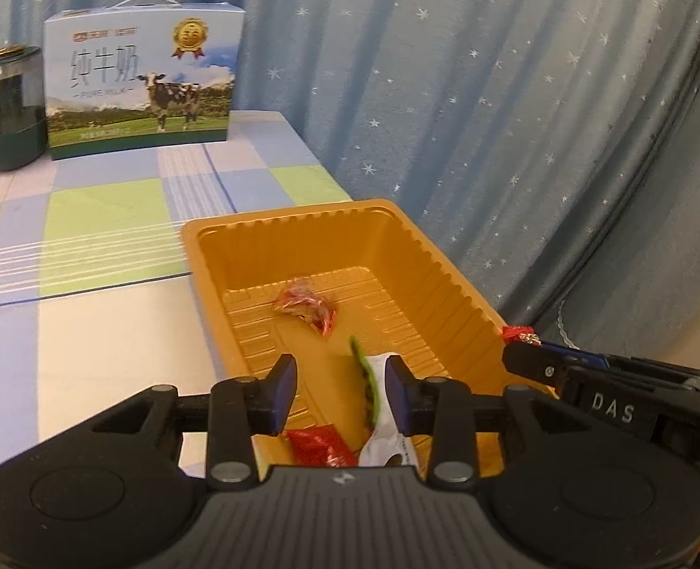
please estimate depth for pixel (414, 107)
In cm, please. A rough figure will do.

Roughly 75 centimeters.

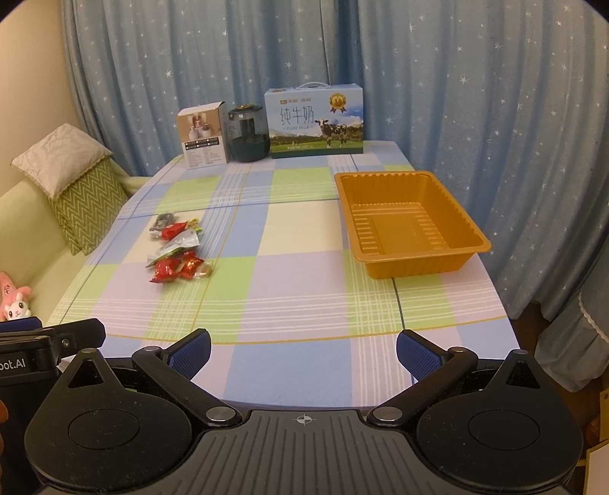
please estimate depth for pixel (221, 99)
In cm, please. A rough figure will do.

Roughly 102 centimeters.

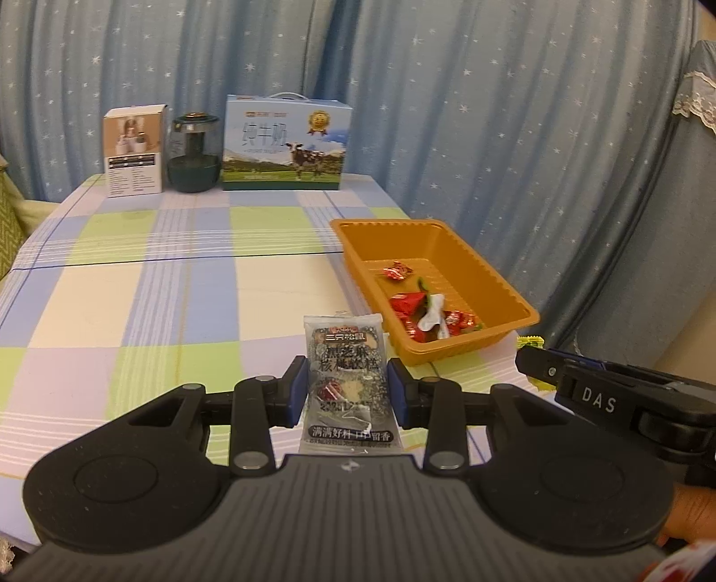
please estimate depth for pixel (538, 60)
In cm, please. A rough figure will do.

Roughly 75 centimeters.

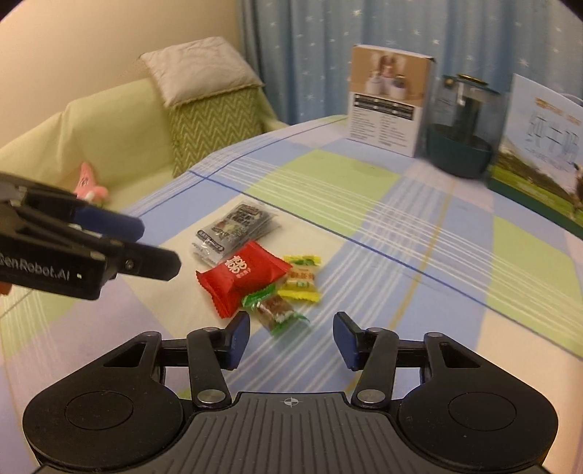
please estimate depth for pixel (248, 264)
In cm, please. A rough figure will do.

Roughly 21 centimeters.

